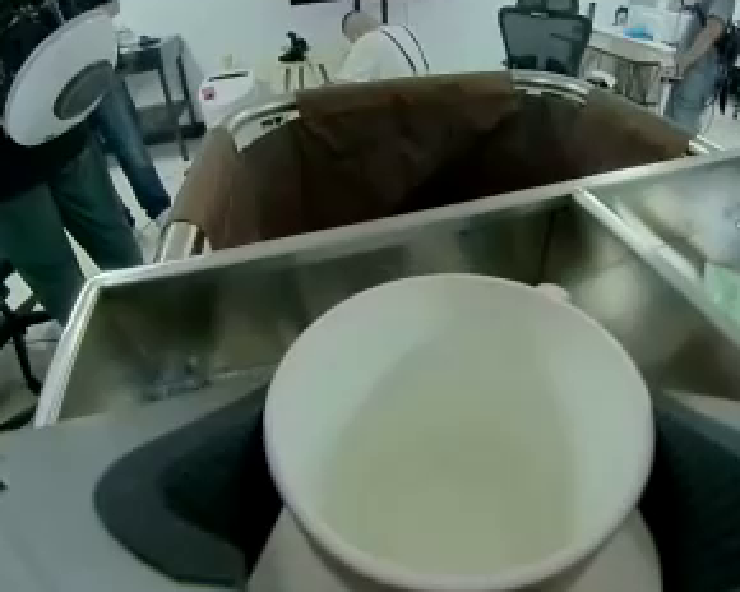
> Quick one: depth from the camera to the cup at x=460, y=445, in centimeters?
about 8.0 cm
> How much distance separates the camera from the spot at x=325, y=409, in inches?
about 3.3 in
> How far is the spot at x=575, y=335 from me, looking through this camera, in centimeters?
about 8.1 cm
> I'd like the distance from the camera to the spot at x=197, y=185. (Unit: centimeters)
about 25.6 cm
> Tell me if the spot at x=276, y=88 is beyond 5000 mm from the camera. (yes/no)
no
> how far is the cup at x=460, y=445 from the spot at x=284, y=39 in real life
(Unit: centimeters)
about 319.5 cm
